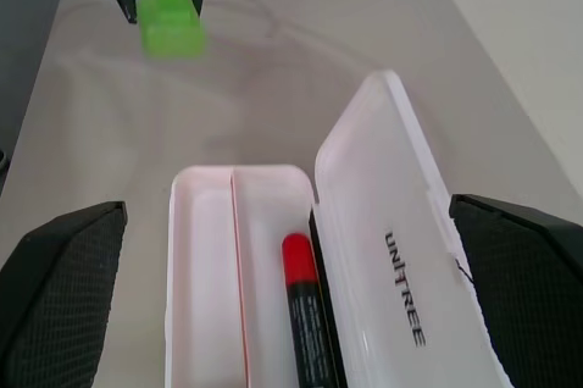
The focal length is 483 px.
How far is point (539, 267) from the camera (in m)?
0.07
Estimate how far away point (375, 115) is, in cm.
23.7
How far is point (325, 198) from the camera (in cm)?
28.5
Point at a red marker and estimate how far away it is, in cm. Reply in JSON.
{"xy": [307, 344], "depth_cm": 23.2}
